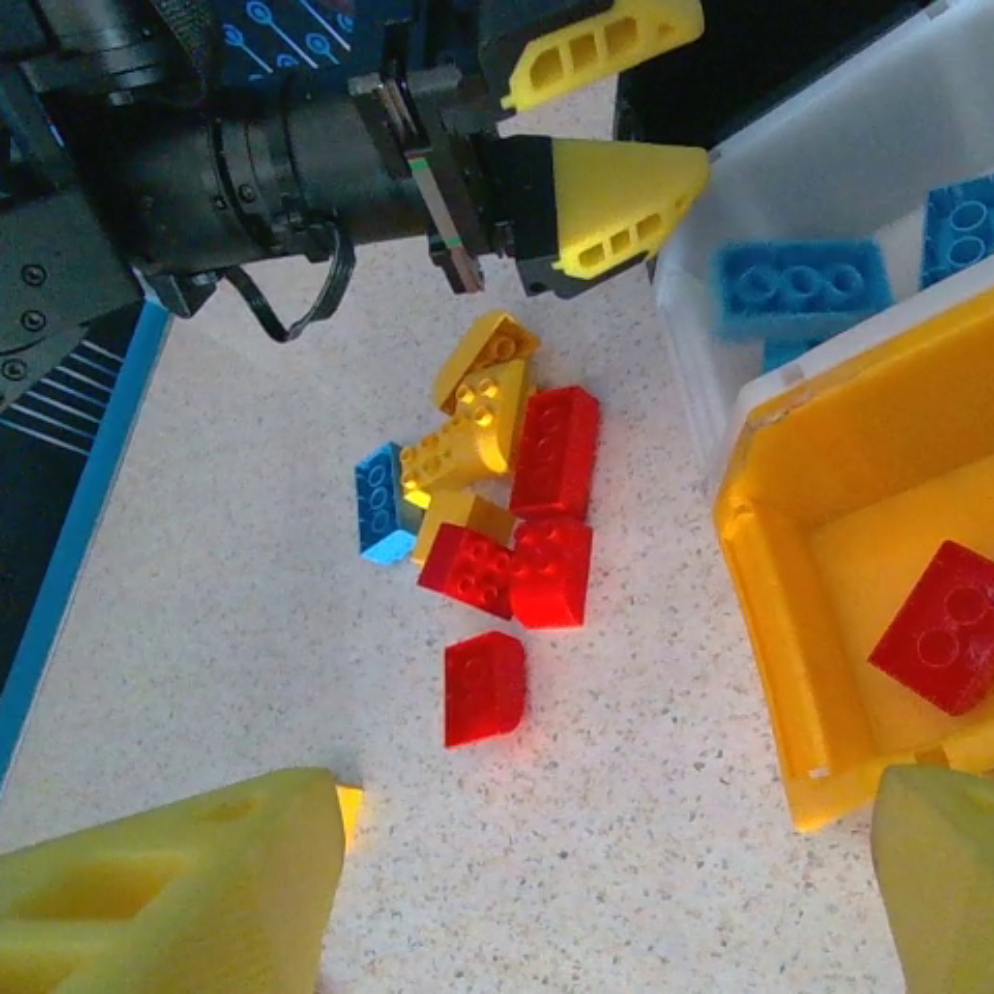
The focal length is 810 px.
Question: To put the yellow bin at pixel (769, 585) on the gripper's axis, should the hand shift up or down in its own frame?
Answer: down

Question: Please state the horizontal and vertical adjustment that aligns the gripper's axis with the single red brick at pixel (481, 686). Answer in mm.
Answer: 52 to the left and 159 down

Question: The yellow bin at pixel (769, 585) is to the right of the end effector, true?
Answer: Yes.

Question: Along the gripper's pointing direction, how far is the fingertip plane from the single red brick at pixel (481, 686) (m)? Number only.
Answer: 0.219

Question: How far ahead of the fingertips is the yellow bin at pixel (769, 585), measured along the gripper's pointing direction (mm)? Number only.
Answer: 166

